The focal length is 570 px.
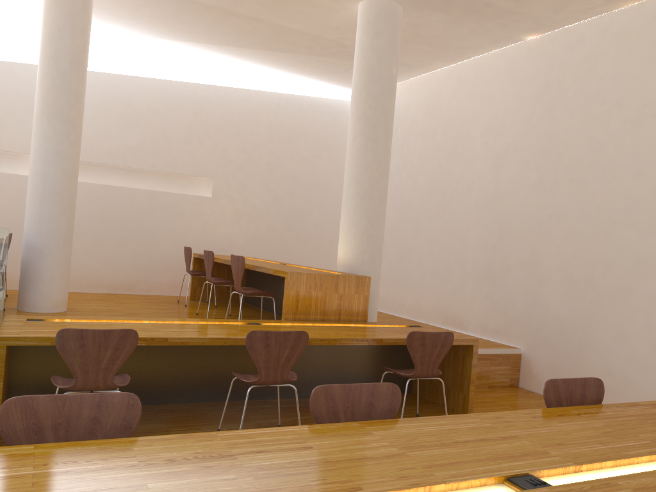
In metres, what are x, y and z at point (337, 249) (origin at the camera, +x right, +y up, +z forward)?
(0.14, -0.05, 8.74)

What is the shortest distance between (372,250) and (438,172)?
2.15 m

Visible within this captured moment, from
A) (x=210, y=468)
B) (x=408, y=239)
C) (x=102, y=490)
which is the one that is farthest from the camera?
(x=408, y=239)

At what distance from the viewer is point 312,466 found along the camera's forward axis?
1531 millimetres

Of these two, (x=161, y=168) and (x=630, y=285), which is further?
(x=161, y=168)

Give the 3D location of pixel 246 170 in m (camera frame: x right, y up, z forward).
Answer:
(-1.15, 1.08, 8.06)

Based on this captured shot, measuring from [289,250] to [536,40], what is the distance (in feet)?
14.2

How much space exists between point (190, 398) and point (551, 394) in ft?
8.38

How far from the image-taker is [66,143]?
5.30 metres

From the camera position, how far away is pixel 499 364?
5423 millimetres

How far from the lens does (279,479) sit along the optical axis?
1429mm

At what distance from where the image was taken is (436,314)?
6.79m

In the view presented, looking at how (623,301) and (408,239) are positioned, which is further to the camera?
(408,239)

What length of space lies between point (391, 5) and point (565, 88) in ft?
5.92

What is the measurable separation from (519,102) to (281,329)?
3.62 m

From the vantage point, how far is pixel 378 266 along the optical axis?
5.34m

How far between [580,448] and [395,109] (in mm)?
6610

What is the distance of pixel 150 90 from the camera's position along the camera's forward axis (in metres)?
7.43

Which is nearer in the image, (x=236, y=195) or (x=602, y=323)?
(x=602, y=323)

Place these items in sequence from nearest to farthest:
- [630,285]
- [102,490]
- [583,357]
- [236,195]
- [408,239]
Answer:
1. [102,490]
2. [630,285]
3. [583,357]
4. [408,239]
5. [236,195]

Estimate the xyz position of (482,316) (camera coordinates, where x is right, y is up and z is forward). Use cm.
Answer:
(166, -75, 608)

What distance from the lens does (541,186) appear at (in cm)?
550

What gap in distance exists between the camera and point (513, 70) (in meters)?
5.96
